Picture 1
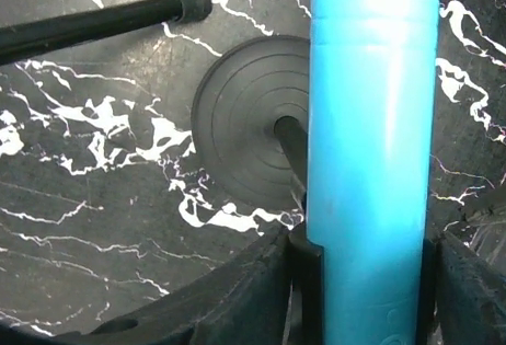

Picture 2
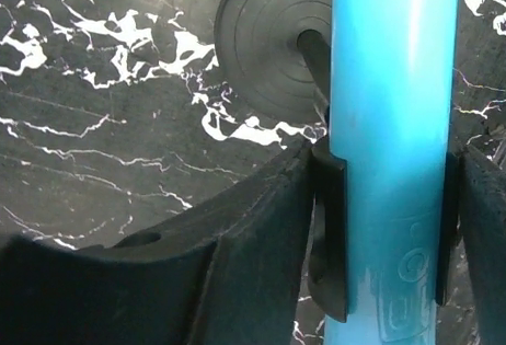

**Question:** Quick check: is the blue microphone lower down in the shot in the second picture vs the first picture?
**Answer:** no

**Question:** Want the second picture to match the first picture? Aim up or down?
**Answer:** up

